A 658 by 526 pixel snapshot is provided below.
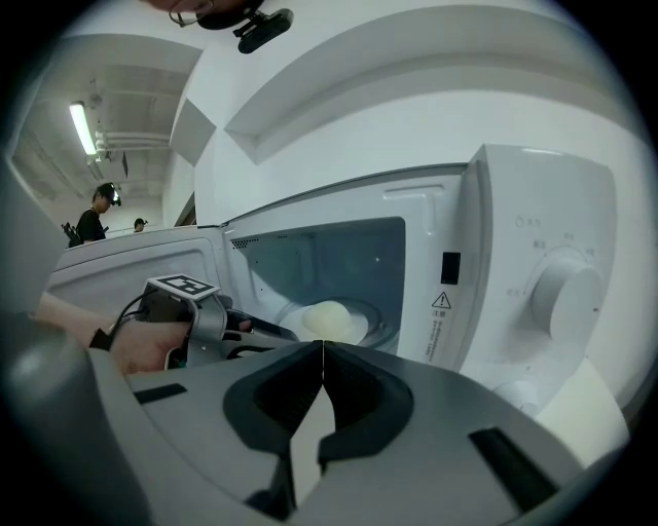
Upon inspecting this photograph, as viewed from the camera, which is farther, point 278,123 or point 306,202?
point 278,123

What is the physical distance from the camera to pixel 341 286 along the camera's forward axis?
418 mm

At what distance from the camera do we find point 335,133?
0.376m

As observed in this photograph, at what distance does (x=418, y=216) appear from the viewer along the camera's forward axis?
8.9cm

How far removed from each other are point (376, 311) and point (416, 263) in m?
0.211

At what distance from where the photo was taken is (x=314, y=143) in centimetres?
42.0

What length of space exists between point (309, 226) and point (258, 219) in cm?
8.4

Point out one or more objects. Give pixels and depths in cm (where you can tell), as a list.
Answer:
- open door (133, 262)
- warning-triangle label (442, 301): 8.9 cm
- dial (564, 299)

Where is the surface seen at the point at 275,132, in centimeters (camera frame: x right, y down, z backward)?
(-21.6, -52.9, -49.7)

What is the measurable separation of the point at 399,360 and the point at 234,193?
2.314 feet

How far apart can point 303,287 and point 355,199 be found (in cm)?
34.7

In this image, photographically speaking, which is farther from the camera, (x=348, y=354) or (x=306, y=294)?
(x=306, y=294)

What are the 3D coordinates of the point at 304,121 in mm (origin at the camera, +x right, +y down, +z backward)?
(-81, -484, -418)

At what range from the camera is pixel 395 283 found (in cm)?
33.3

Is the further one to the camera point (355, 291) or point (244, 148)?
point (244, 148)

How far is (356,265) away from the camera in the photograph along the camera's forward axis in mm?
390

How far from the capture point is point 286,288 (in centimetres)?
38.1

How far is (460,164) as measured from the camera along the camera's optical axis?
0.066 meters
